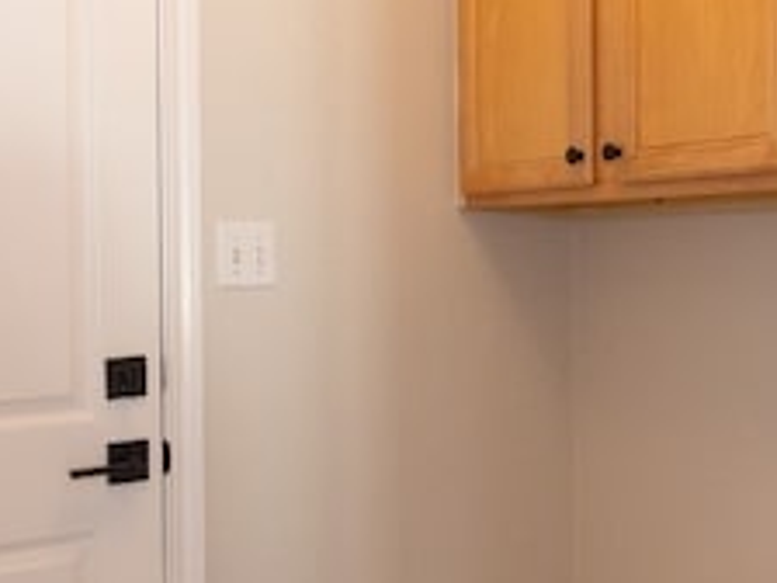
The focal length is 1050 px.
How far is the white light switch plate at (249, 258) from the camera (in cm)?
186.6
